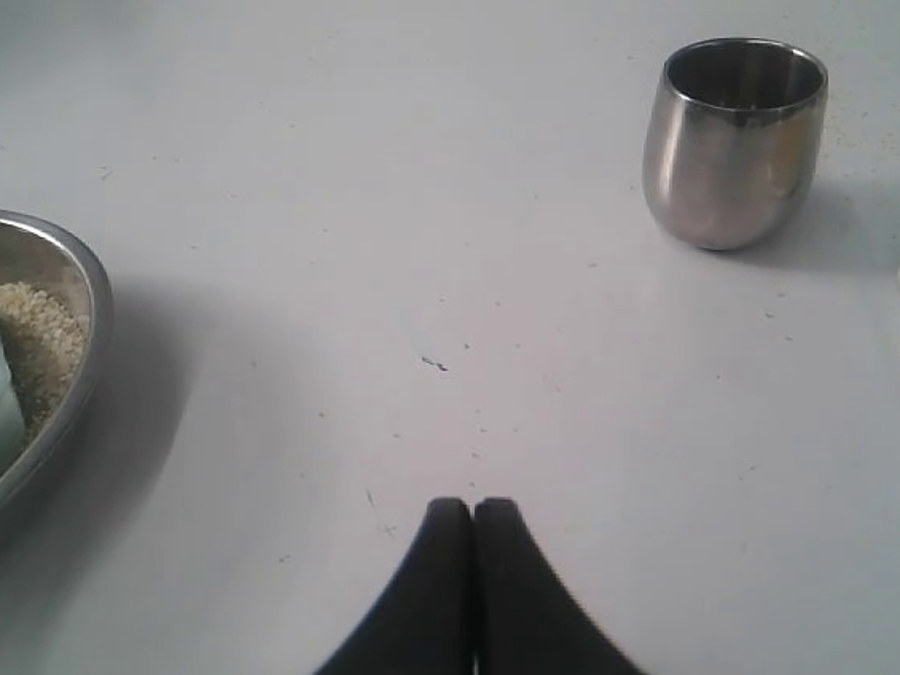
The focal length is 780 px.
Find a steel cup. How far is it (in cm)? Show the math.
Pixel: (733, 142)
Opposite edges: (711, 251), (752, 38)
Span in pixels = √((752 − 711)² + (251 − 38)²) = 217 px
Actual span ≈ 9.4 cm
Depth = focal length × actual span ÷ span in pixels = 780 × 9.4 ÷ 217 = 33.8 cm
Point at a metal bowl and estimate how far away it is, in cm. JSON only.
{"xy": [94, 317], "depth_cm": 30.4}
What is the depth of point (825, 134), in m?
0.431
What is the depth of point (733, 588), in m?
0.245
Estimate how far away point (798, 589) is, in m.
0.243
